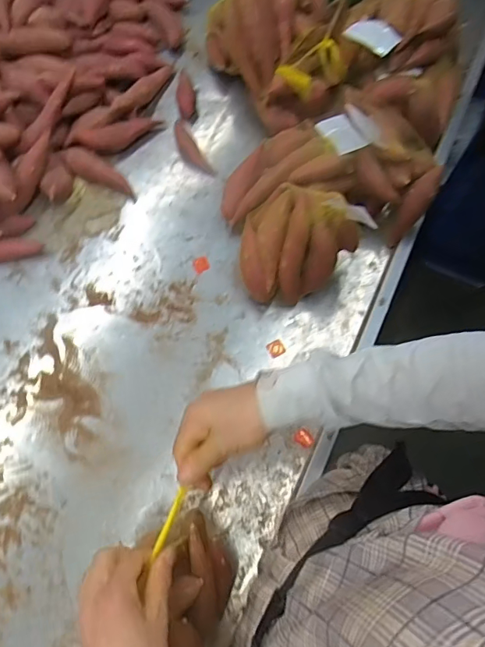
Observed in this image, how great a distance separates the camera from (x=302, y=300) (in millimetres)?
689

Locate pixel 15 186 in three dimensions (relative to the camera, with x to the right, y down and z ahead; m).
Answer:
(-0.326, -0.196, 0.669)

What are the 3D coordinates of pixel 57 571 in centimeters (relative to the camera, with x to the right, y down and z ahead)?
(-22.4, 30.0, 56.4)

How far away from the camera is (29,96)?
2.361ft

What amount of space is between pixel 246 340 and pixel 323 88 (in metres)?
0.393

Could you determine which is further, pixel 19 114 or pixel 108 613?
pixel 19 114

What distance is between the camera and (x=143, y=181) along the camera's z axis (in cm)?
74.4

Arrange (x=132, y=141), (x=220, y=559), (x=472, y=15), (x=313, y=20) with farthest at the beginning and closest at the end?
(x=472, y=15) > (x=132, y=141) > (x=313, y=20) > (x=220, y=559)

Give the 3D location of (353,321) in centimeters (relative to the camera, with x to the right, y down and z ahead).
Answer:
(15.8, -0.3, 66.5)

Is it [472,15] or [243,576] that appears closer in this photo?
[243,576]

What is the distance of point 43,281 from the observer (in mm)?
687

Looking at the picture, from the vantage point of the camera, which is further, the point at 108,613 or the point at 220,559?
the point at 220,559

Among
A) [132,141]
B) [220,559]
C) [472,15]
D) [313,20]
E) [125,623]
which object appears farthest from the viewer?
[472,15]

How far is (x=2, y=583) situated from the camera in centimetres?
55.5

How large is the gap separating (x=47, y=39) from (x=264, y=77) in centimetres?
34.2

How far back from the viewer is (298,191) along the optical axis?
59.1cm

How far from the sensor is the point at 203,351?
656 millimetres

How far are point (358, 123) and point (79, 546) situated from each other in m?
0.659

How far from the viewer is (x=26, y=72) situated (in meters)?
0.715

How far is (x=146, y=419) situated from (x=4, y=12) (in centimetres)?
65.7

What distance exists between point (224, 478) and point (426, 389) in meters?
0.315

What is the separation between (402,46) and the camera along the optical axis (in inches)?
26.53

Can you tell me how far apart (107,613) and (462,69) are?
94.2 cm
